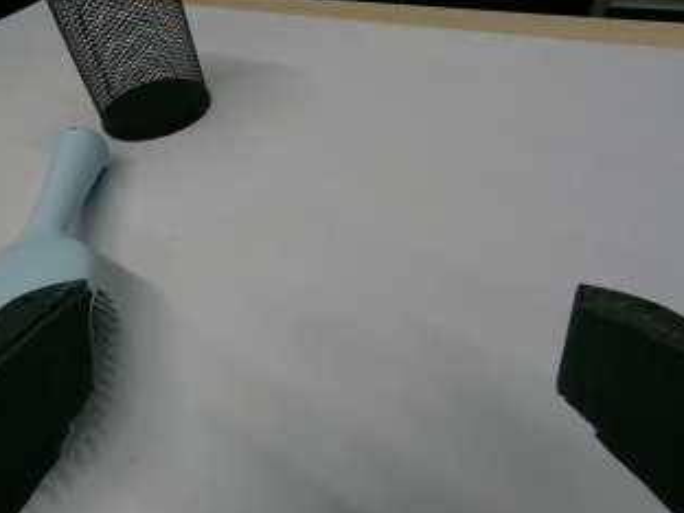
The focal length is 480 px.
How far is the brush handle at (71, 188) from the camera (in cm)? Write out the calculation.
True span ≈ 2.3 cm
Opposite edges: (46, 179), (87, 195)
Span in the image = √((87 - 46)² + (195 - 179)²) = 44 px
Distance = focal length · true span / span in the image = 480 · 2.3 / 44 = 25.1 cm
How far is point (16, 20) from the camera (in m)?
0.61
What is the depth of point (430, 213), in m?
0.23
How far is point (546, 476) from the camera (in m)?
0.14
